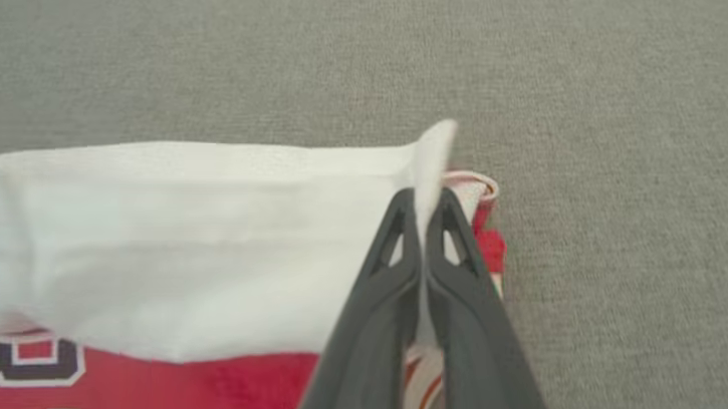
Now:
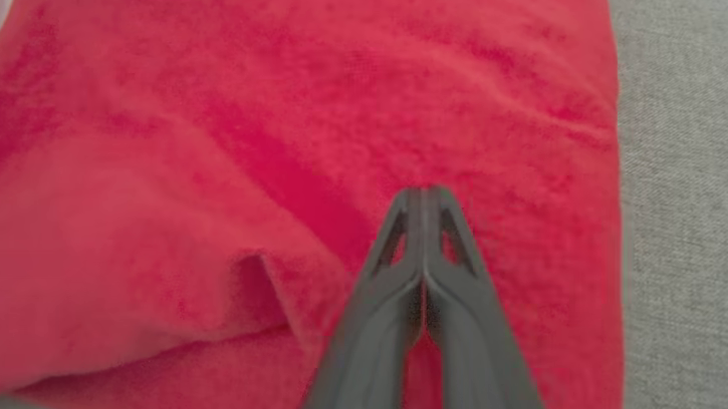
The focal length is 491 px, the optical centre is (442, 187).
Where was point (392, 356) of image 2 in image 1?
on the gripper
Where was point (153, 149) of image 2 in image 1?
out of view
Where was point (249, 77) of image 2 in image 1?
out of view
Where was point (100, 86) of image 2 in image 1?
out of view
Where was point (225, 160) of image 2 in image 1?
out of view
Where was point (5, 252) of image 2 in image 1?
out of view
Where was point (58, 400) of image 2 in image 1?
out of view
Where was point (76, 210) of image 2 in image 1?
out of view
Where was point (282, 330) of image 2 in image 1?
out of view
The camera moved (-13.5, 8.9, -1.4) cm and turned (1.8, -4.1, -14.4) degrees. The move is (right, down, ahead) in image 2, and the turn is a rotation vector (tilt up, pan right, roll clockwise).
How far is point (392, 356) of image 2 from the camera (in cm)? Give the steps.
In image 1: it moves with the camera, so can't triangulate
Estimated depth: about 6.9 cm
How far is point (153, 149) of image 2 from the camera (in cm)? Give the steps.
In image 1: out of view, so can't triangulate
Estimated depth: about 12.3 cm
